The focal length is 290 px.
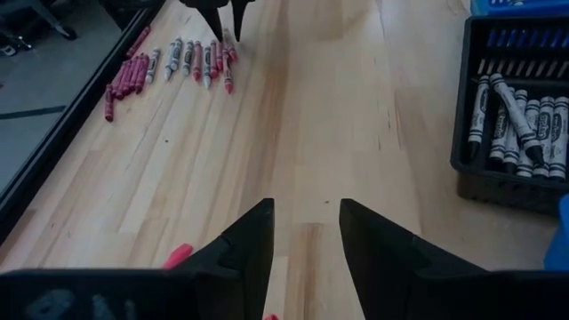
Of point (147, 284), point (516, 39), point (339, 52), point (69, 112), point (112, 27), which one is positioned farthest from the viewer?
point (112, 27)

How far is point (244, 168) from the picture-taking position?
26.7 cm

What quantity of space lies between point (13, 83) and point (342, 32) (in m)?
3.380

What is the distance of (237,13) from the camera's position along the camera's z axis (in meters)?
0.357

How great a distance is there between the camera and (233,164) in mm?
273

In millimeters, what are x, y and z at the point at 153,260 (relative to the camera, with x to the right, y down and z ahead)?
(-108, 80, 233)

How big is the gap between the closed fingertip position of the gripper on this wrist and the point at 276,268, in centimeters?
11.3

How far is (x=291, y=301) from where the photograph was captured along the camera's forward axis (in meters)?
0.190

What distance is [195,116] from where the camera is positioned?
0.330 meters

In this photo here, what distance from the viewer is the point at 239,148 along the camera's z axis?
0.932 feet

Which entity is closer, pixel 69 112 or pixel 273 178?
pixel 273 178

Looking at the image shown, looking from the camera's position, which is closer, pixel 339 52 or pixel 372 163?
pixel 372 163

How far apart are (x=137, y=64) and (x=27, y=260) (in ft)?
0.927

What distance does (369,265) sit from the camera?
0.080 m

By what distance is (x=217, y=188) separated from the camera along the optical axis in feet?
0.855

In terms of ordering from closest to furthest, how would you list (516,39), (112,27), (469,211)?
(469,211)
(516,39)
(112,27)

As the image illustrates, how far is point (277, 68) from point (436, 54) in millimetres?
173

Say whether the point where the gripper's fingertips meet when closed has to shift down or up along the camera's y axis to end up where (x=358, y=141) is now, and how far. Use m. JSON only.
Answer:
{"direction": "up", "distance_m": 0.037}

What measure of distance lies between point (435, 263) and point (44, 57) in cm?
373.6

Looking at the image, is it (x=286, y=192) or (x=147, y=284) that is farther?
(x=286, y=192)

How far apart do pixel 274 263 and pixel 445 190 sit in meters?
0.136

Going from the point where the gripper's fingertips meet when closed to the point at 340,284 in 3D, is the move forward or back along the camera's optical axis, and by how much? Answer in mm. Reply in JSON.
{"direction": "forward", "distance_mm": 80}

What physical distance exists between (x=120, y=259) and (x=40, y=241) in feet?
0.333

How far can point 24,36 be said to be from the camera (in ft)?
9.715

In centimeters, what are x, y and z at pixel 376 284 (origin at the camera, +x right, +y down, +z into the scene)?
(2.4, 3.2, 7.6)

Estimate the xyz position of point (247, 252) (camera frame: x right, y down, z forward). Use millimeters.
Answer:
(-9, 20, 64)

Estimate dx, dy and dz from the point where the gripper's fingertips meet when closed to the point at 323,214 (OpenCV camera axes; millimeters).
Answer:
(18, 21, 112)
